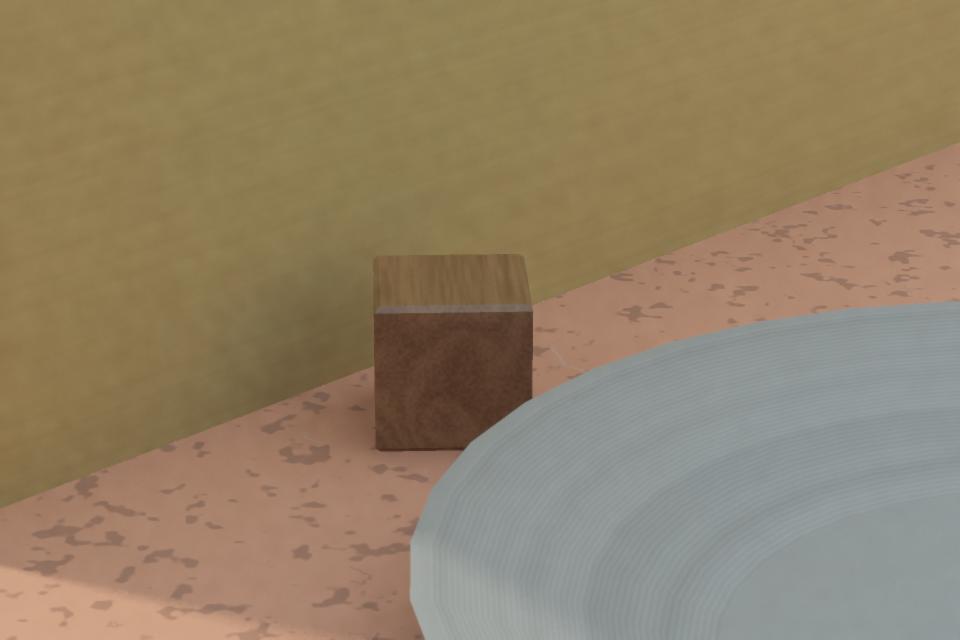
depth at point (920, 61) (centimetres): 67.6
the cube at (449, 347) range from camera (centimetres): 50.8
point (787, 3) depth (centimetres): 62.9
point (586, 527) z-depth (centimetres): 45.4
estimated depth of point (729, 303) (centimetres): 59.0
closer: point (564, 494) or point (919, 279): point (564, 494)
